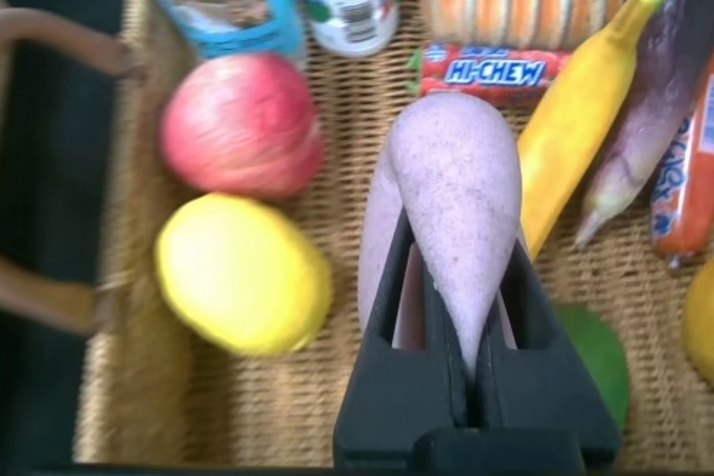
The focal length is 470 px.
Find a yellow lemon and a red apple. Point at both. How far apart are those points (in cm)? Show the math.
Yellow lemon: at (242, 269), depth ≈ 18.3 cm
Red apple: at (242, 140), depth ≈ 19.1 cm
Offset in the image plane ≈ 5.2 cm
Depth offset = 19.1 − 18.3 = 0.8 cm
Straight-line distance = √(offset in the image plane² + depth offset²) = √(5.2² + 0.8²) = 5.3 cm
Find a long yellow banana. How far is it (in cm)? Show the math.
Pixel: (561, 139)
Edges: (547, 92), (609, 128)
Apparent size = √((609 − 547)² + (128 − 92)²) = 72 px
Real size ≈ 3.3 cm
Depth = focal length × real size / apparent size = 470 × 3.3 / 72 = 21.5 cm
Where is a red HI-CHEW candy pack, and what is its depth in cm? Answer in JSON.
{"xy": [507, 76], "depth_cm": 24.5}
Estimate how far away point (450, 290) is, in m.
0.084
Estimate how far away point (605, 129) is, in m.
0.216
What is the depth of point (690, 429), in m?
0.226
